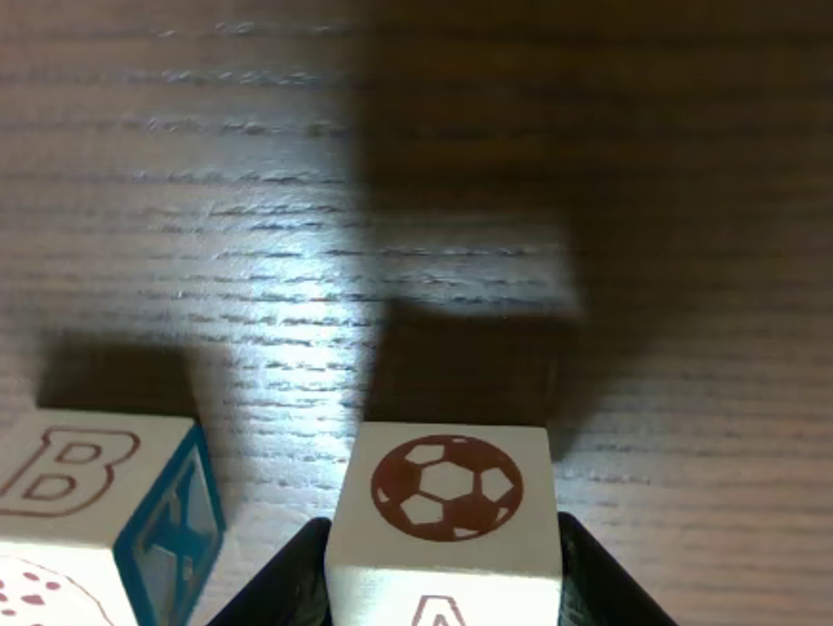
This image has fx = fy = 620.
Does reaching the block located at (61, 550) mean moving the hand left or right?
left
